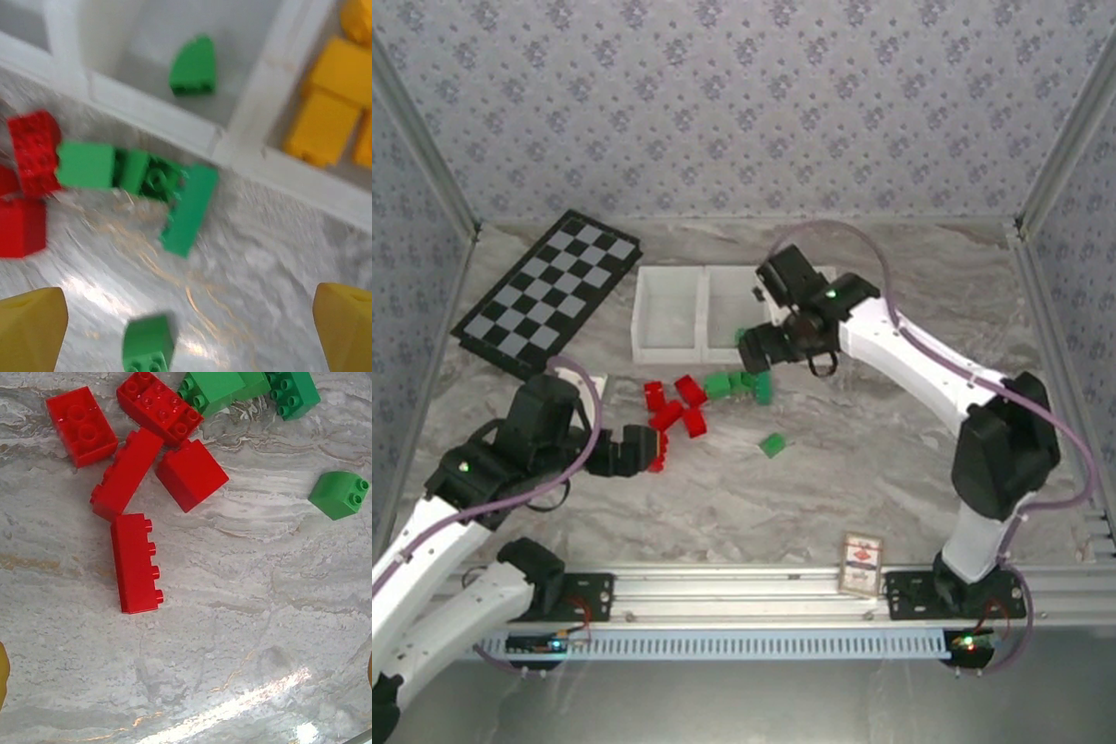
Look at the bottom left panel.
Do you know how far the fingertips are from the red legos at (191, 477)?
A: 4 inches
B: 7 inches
B: 7 inches
